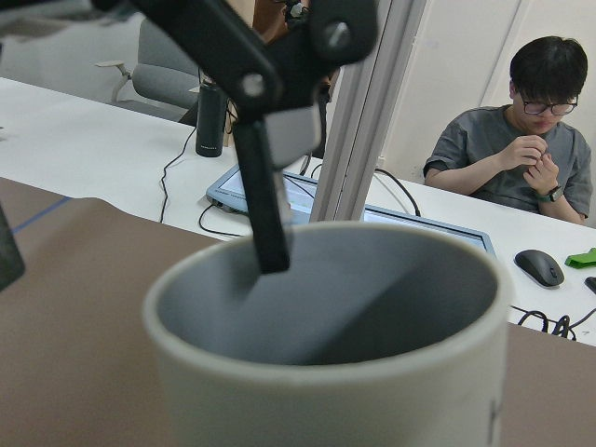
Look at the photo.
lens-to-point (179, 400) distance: 8.8 centimeters
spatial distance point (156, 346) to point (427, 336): 8.0 centimeters
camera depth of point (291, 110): 11.9 centimeters
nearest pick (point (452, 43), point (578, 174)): point (578, 174)
